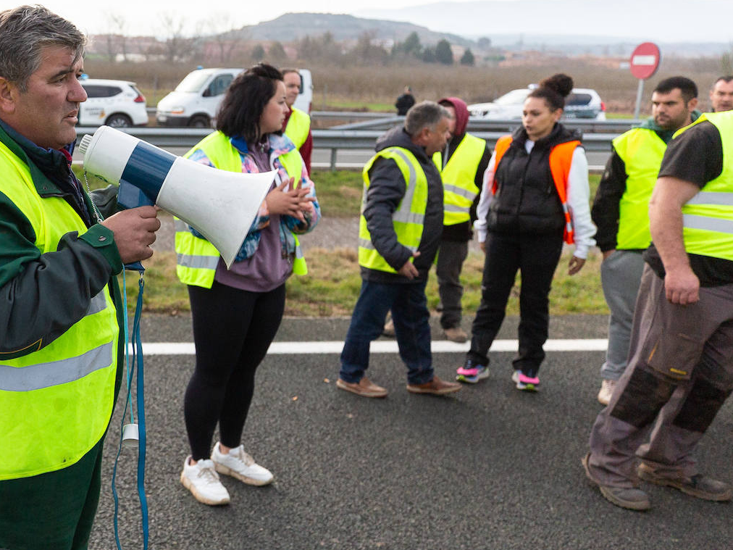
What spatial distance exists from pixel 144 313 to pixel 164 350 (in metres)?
0.85

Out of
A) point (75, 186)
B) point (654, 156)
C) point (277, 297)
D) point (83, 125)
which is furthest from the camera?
point (83, 125)

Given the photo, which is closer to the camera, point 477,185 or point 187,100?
point 477,185

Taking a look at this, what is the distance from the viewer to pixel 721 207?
11.7 ft

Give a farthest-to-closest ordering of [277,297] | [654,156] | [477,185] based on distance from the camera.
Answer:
1. [477,185]
2. [654,156]
3. [277,297]

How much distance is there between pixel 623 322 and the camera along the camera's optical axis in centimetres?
500

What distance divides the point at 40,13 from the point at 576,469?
3274mm

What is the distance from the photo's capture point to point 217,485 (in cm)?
353

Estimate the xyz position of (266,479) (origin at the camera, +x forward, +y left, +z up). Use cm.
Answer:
(368, 46, -94)

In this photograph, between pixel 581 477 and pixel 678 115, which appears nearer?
pixel 581 477

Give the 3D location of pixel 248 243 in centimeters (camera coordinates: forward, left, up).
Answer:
(332, 49, 13)

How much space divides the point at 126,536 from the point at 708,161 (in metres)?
2.92

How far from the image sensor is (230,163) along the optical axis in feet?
11.0

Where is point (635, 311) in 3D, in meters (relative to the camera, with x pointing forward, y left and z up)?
(4.06, -1.35, -0.18)

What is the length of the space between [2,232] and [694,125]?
2.95m

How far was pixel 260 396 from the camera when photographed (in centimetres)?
461

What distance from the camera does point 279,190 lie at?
3.41 meters

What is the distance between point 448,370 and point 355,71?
58110mm

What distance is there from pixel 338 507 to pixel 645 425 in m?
1.52

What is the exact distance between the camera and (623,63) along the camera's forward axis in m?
22.2

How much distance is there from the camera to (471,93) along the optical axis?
4431cm

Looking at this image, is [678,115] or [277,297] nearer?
[277,297]

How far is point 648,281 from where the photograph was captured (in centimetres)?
394
